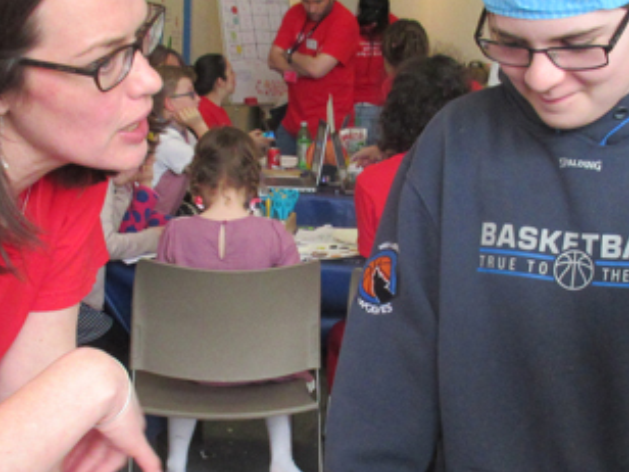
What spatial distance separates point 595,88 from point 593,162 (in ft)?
0.31

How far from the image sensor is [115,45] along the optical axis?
108 cm

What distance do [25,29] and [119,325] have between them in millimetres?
3002

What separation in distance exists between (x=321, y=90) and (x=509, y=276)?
17.6 feet

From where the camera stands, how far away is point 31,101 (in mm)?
1089

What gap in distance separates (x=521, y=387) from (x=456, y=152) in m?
0.30

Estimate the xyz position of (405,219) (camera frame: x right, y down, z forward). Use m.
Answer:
(0.12, -0.02, 1.31)

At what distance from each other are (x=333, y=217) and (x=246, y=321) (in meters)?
1.40

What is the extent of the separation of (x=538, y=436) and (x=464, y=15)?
1082cm

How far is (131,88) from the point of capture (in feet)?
3.67

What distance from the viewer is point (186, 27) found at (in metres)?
6.85

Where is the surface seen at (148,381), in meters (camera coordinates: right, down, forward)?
(-0.56, 0.49, 3.42)

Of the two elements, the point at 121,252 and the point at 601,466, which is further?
the point at 121,252

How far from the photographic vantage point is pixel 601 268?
1209 mm

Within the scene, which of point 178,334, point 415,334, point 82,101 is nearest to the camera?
point 82,101

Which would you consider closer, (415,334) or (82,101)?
(82,101)

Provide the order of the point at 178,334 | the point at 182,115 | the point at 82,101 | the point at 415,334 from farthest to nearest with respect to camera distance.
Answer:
1. the point at 182,115
2. the point at 178,334
3. the point at 415,334
4. the point at 82,101

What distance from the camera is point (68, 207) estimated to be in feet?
4.38

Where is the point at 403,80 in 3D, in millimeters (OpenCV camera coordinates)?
(309, -538, 3553)

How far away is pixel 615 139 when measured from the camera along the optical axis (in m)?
1.21

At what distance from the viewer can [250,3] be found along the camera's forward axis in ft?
23.9

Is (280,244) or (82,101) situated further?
(280,244)

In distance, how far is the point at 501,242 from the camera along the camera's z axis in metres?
1.25
